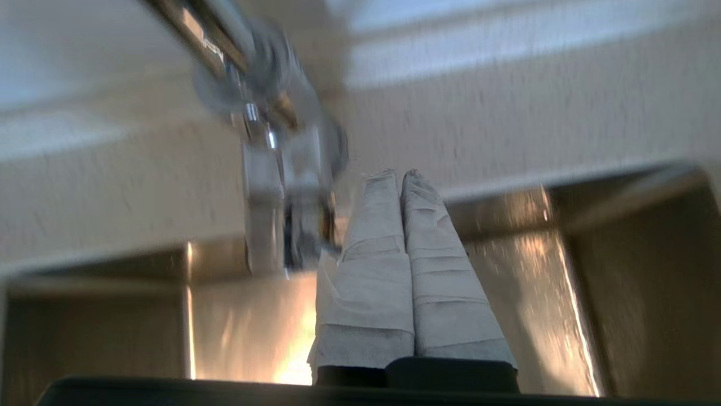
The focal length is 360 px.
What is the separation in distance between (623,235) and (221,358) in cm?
45.7

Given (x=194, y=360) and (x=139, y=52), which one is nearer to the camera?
(x=139, y=52)

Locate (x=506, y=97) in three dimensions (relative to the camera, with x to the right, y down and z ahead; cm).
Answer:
(10.0, -7.3, 24.6)

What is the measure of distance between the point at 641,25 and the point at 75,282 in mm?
476

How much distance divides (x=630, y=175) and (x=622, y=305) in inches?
6.38

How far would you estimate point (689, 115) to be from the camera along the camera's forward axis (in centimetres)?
22.8

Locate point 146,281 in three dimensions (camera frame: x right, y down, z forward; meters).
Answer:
(-0.228, 0.081, 0.385)

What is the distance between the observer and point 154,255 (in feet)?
0.91

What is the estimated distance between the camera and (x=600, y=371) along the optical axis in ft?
1.27

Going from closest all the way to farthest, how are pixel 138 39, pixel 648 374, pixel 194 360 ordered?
pixel 138 39
pixel 648 374
pixel 194 360

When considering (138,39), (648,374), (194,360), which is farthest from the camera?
(194,360)

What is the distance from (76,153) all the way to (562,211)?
0.44 m

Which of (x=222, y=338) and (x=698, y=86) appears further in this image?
(x=222, y=338)

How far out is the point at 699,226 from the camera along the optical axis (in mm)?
241

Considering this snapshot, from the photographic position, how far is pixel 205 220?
25.4 cm

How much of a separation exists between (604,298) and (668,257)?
109 mm

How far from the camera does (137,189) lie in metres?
0.26

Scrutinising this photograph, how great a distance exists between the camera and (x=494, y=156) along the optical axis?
24.0cm

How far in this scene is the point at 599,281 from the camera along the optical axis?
14.54 inches

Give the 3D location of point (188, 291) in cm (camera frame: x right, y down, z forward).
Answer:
(-21.7, 11.0, 45.9)

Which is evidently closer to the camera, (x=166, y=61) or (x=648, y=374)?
(x=166, y=61)

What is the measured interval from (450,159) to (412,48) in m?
0.08

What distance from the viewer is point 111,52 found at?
0.717 ft
